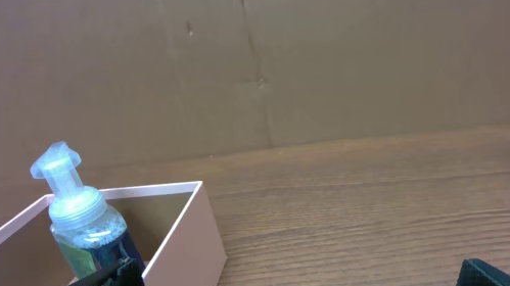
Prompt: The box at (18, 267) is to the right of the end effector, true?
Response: no

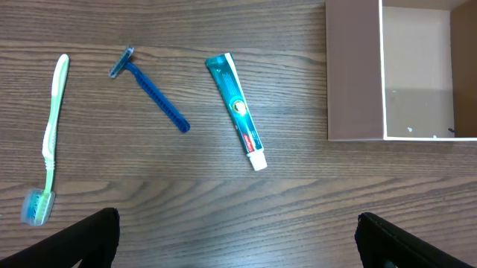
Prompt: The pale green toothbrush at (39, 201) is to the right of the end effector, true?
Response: no

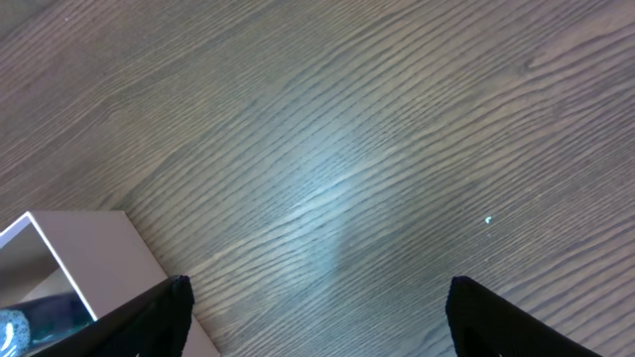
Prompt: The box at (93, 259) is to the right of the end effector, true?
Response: no

